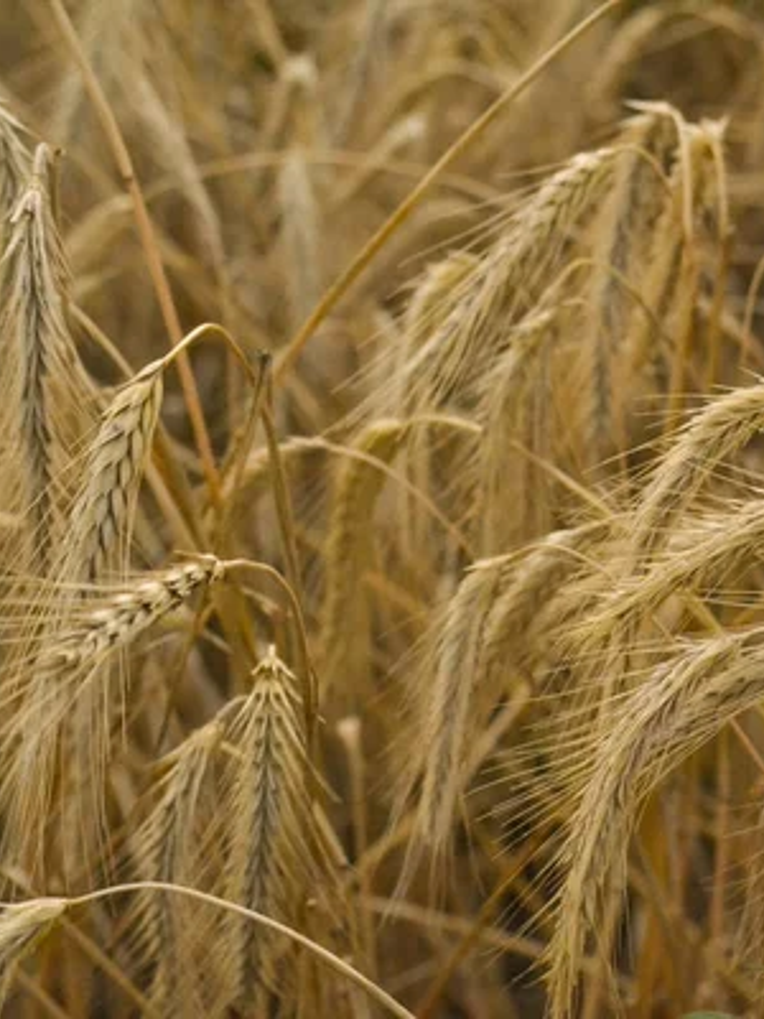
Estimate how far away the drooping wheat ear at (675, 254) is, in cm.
151.1
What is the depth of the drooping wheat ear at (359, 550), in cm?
146.9
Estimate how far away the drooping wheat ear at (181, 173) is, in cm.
179.2
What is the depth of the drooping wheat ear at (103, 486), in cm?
129.8
